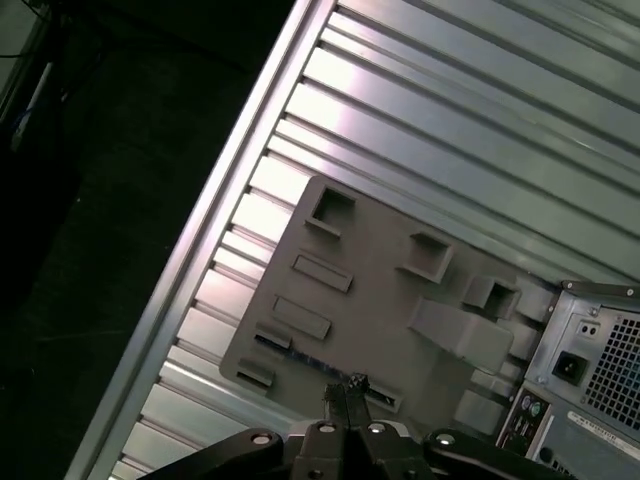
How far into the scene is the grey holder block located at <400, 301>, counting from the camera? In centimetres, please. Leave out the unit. 37.1
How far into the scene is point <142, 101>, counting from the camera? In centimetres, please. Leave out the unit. 120.8
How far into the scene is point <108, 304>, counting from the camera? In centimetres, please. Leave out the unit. 118.0
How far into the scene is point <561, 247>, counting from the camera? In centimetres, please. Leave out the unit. 38.4
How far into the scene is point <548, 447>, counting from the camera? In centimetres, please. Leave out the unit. 30.4
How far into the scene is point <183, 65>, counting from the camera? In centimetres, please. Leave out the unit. 121.4
